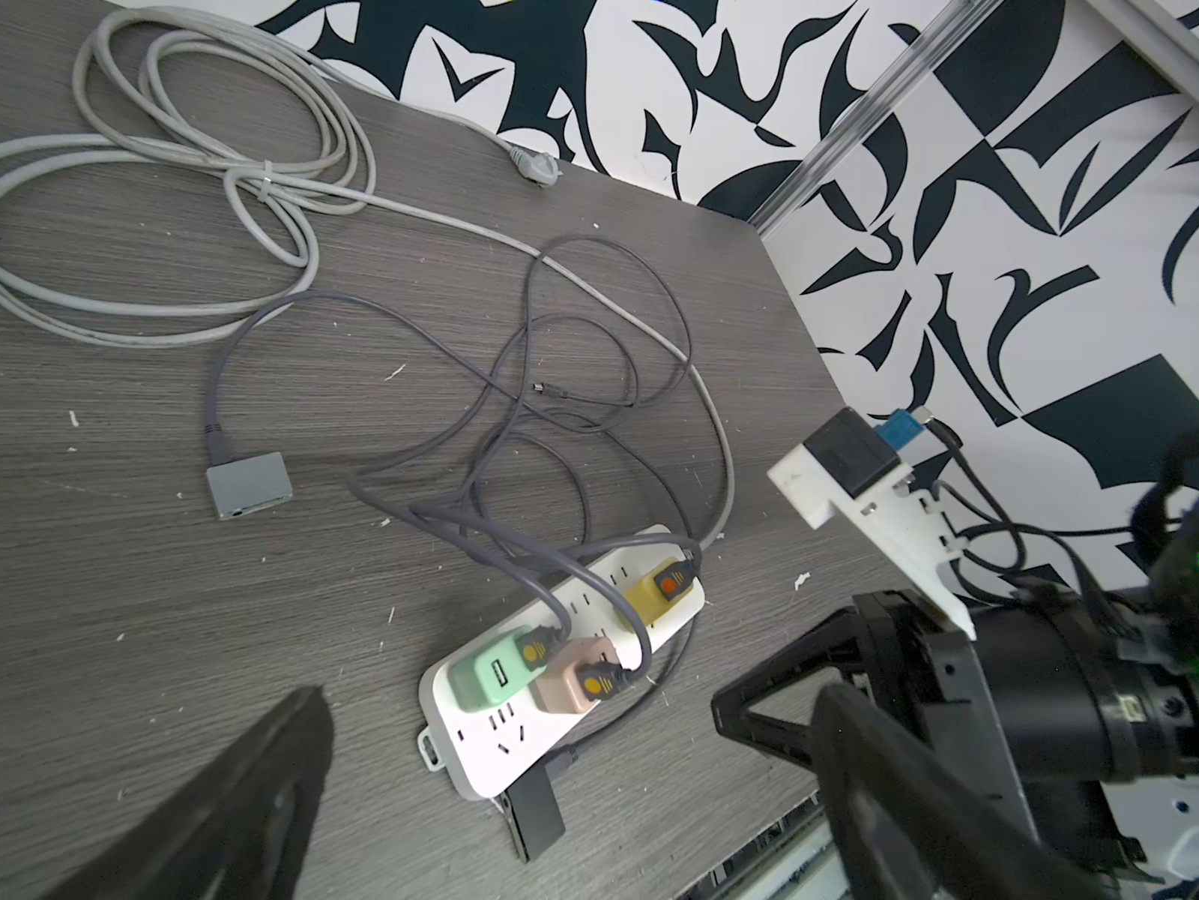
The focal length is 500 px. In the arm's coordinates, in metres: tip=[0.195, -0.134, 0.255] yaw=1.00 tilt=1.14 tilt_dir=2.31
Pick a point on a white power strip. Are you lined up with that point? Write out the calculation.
White power strip: pixel (515, 748)
Going straight down, the gripper lands at: (344, 774)
Gap right in the image: about 0.086 m
Gap up in the image: about 0.012 m
Image right, in the arm's axes = (cos(yaw), sin(yaw)) = (cos(1.00), sin(1.00)) = (0.540, 0.841)
Image up, in the arm's axes = (-sin(yaw), cos(yaw)) = (-0.841, 0.540)
Move = gap right * image right + gap up * image up = 0.086 * (0.540, 0.841) + 0.012 * (-0.841, 0.540) = (0.036, 0.079) m
Target = tip + move = (0.195, -0.134) + (0.036, 0.079) = (0.231, -0.055) m
Length of the move = sqrt(0.036^2 + 0.079^2) = 0.087 m
Lined up (within 0.02 m)? 0.087 >= 0.02, so no
